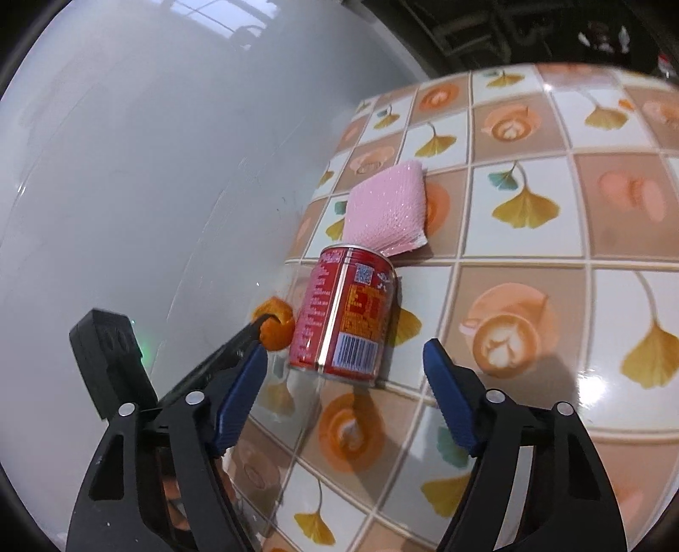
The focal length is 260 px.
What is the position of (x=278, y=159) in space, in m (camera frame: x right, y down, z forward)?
(-0.115, -0.203, 0.391)

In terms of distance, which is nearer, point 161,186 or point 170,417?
point 170,417

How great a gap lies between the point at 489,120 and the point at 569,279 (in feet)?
0.632

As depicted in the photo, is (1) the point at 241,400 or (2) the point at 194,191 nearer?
(1) the point at 241,400

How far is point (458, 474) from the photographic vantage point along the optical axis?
0.120 meters

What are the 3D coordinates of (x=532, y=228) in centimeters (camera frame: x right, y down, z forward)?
(13.3, -3.8, 15.1)

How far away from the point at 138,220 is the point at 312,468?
343 millimetres

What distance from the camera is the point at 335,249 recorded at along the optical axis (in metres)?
0.190

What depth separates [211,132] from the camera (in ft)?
1.007

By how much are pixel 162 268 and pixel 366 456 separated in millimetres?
309

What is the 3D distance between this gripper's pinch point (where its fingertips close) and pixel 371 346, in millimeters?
37

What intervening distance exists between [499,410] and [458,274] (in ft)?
0.433

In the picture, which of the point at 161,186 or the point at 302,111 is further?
the point at 302,111

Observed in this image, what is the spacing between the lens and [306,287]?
1.005 feet

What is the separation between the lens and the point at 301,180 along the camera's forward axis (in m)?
0.423

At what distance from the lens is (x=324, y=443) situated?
19.9 centimetres

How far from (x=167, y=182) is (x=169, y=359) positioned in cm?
23.2

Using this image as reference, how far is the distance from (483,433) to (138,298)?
1.159 ft

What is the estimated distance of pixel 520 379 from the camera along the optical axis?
123mm

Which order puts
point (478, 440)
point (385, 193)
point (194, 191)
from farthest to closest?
point (194, 191) → point (385, 193) → point (478, 440)

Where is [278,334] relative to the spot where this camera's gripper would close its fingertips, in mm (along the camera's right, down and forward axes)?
(-51, 2, 52)

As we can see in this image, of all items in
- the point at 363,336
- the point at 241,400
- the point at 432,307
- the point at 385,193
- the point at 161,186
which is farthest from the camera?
the point at 161,186

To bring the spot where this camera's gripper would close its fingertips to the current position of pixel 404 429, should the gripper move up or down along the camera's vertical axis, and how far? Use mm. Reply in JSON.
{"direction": "down", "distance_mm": 69}

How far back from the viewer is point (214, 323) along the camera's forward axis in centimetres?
32.0

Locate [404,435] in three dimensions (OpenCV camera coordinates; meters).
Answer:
(0.040, 0.110, 0.159)

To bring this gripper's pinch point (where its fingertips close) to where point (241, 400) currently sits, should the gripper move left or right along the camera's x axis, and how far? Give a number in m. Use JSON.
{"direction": "left", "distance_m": 0.041}

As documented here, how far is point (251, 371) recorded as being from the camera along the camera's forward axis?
9.9cm
